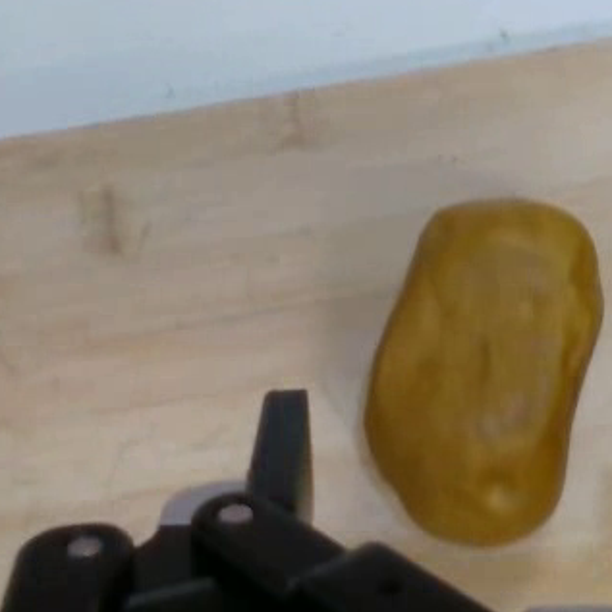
I'd like to know the width of the potato.
Answer: 2.1 inches
In the real world, how long is the potato?
Answer: 3.6 inches
For the potato and the wooden board, whose distance to the camera is larger?
Answer: The wooden board
